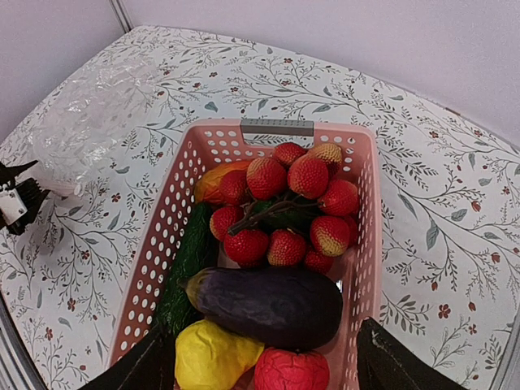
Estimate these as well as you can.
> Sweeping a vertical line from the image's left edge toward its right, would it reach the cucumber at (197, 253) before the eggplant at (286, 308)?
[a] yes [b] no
a
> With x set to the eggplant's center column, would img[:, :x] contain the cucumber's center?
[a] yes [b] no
a
